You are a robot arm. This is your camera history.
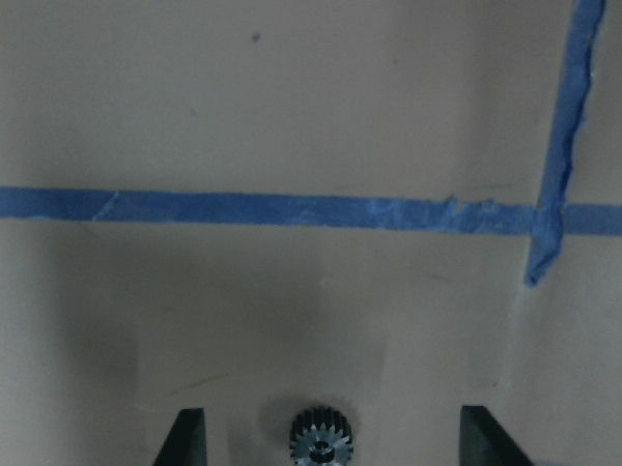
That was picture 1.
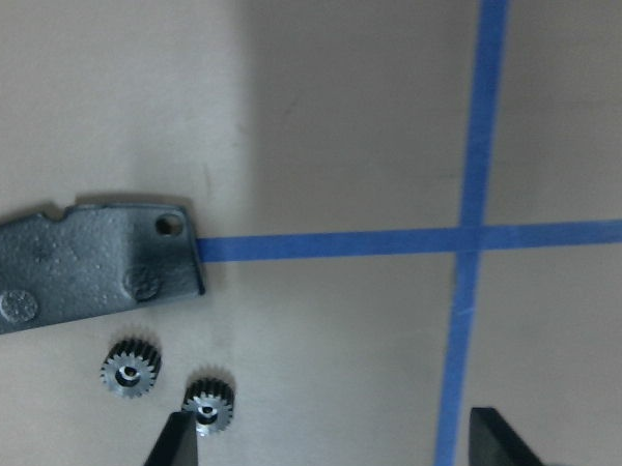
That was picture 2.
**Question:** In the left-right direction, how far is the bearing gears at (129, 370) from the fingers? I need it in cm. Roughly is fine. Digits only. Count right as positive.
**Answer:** -8

